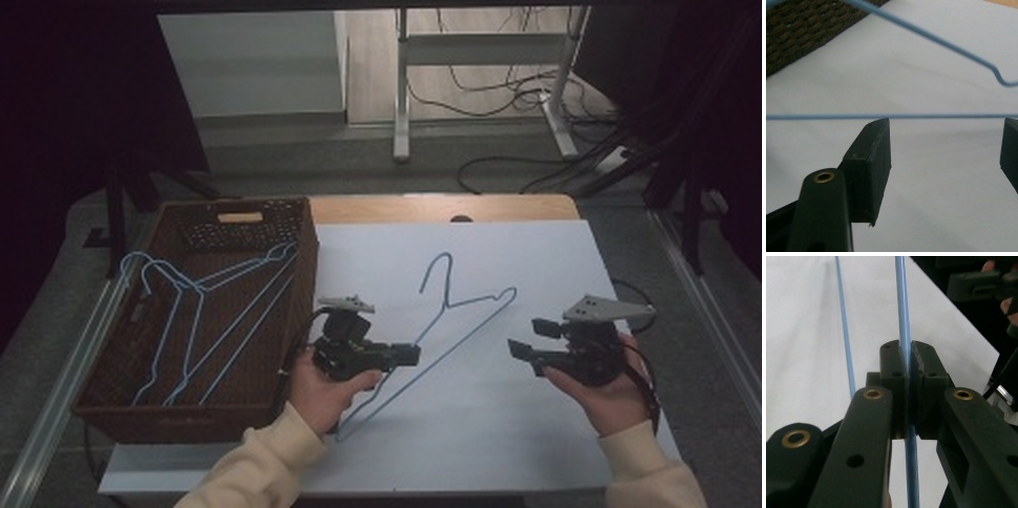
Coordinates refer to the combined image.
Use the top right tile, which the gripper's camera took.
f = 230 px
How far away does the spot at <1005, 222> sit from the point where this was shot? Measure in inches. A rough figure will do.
I'd estimate 7 inches.

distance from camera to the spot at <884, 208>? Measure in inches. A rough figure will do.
8 inches from the camera.

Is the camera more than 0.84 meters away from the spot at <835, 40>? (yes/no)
no

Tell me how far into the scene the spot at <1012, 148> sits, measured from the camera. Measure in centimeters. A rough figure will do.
Somewhere near 9 centimeters.

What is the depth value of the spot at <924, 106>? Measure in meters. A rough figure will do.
Around 0.27 meters.

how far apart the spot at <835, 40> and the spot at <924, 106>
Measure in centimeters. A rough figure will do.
21 centimeters or so.

